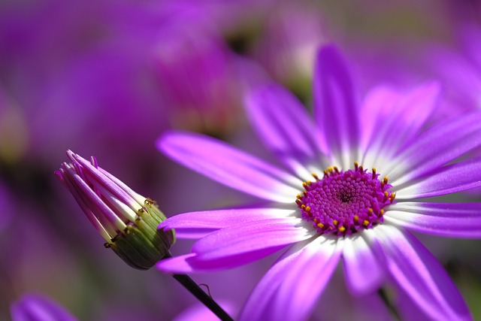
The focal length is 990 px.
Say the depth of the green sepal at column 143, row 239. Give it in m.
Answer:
0.118 metres
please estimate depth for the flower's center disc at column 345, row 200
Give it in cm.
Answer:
13.5 centimetres
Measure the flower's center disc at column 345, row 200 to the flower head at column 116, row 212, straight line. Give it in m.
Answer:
0.033 metres
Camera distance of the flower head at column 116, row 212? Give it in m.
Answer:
0.119 metres
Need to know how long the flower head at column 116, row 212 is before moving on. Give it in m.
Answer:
0.017 metres
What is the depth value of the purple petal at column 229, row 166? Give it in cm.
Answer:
13.7 centimetres
